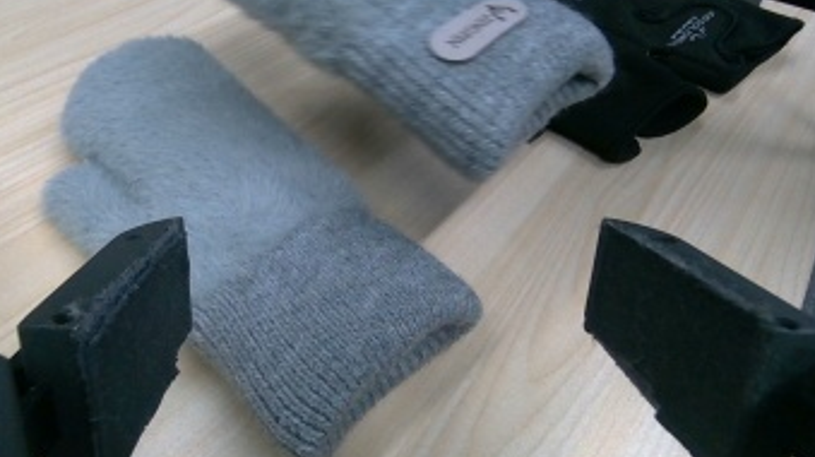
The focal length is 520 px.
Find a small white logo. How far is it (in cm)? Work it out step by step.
Pixel: (457, 39)
Edge pixels: (465, 10), (490, 43)
Apparent size = √((490 − 465)² + (43 − 10)²) = 41 px
Physical size ≈ 1.6 cm
Distance from the camera = focal length × physical size / apparent size = 520 × 1.6 / 41 = 20.3 cm
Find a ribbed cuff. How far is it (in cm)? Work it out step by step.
Pixel: (344, 306)
Edge pixels: (244, 396), (411, 243)
Apparent size = √((411 − 244)² + (396 − 243)²) = 226 px
Physical size ≈ 7.6 cm
Distance from the camera = focal length × physical size / apparent size = 520 × 7.6 / 226 = 17.5 cm
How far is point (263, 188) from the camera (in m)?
0.199
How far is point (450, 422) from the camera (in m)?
0.171
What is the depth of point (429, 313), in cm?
16.4
